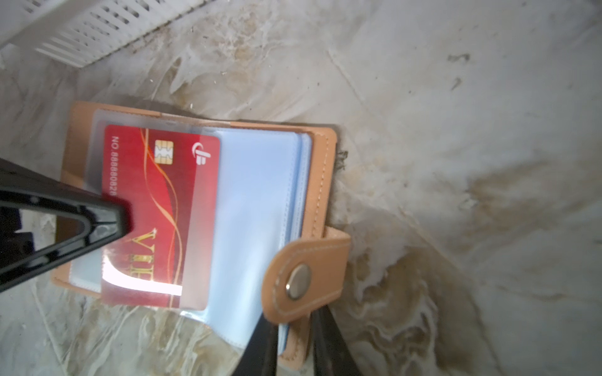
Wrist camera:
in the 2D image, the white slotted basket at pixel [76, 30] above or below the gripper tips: above
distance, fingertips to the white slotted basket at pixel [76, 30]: 19 centimeters
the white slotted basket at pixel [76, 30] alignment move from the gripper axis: left 13 centimeters and up 11 centimeters
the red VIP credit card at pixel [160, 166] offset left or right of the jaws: left 7 centimeters
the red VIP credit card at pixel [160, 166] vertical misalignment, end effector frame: up 5 centimeters
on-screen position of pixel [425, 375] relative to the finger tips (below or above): below
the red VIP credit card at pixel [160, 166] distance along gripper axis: 4 centimeters
